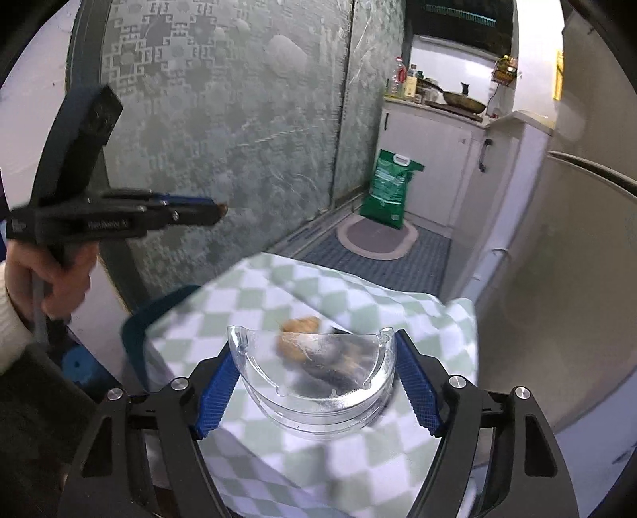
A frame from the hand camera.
line length the tablecloth seen at (303, 462) to the surface at (345, 187): 131 cm
camera depth of the tablecloth seen at (303, 462): 12 cm
distance camera to the surface at (504, 231): 43 cm
nearer the camera, the surface at (216, 161) or the surface at (278, 451): The surface at (278, 451)
